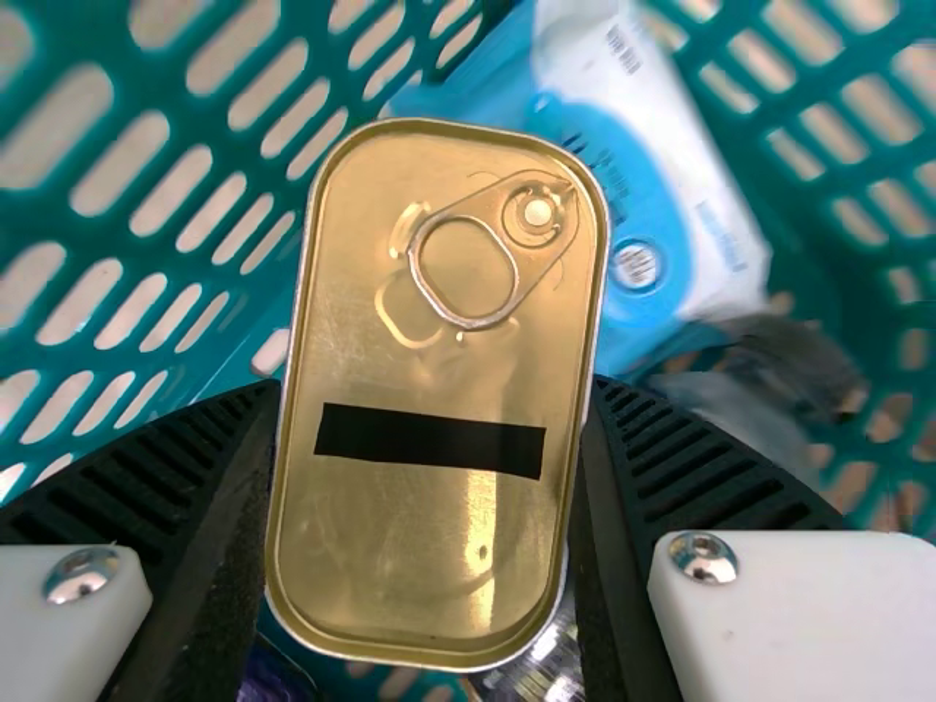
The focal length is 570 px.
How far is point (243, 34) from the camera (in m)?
0.114
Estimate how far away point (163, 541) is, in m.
0.078
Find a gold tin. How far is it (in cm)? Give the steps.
Pixel: (417, 543)
Endpoints: (400, 665), (472, 127)
Apparent size = √((472 - 400)² + (665 - 127)²) = 543 px
Physical size ≈ 10.7 cm
Distance from the camera = focal length · physical size / apparent size = 570 · 10.7 / 543 = 11.2 cm
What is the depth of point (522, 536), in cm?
11.2
